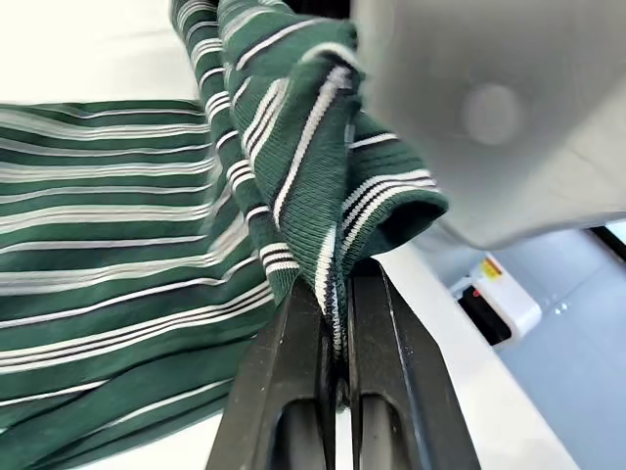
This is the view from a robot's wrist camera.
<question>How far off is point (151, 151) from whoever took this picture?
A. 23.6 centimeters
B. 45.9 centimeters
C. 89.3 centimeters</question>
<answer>A</answer>
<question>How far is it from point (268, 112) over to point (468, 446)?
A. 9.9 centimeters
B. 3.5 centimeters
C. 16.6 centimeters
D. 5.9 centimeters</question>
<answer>A</answer>
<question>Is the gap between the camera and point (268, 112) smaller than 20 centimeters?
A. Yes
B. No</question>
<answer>A</answer>
